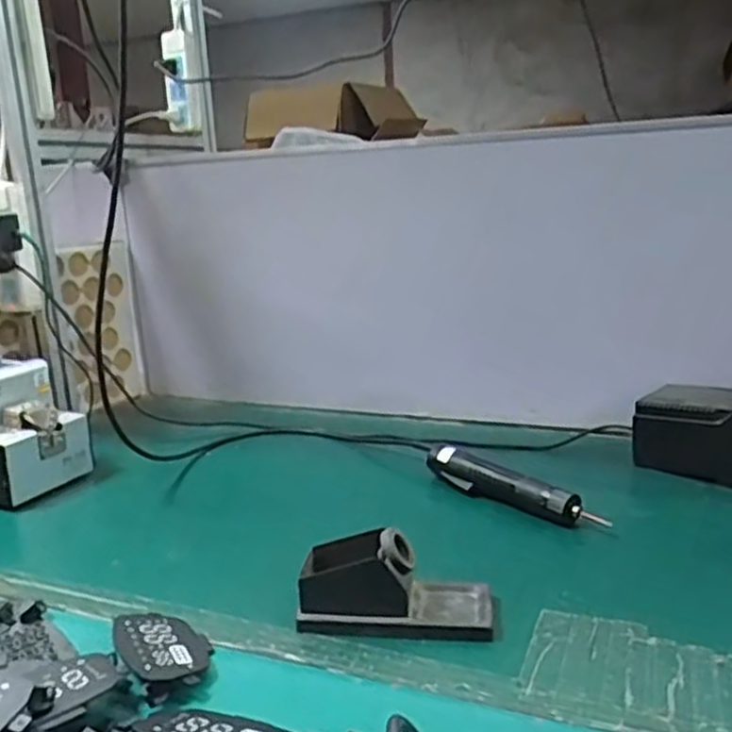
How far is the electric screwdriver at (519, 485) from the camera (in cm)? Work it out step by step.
Opposite edges: (427, 452), (611, 527)
Actual span across the view ≈ 21.7 cm
Span in pixels = √((611 - 427)² + (527 - 452)²) = 199 px
Focal length ≈ 730 px
Distance = focal length × actual span / span in pixels = 730 × 21.7 / 199 = 79.6 cm
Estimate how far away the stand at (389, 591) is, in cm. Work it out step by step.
Opposite edges: (297, 580), (490, 590)
Actual span across the view ≈ 15.5 cm
Span in pixels = √((490 - 297)² + (590 - 580)²) = 193 px
Distance = focal length × actual span / span in pixels = 730 × 15.5 / 193 = 58.6 cm
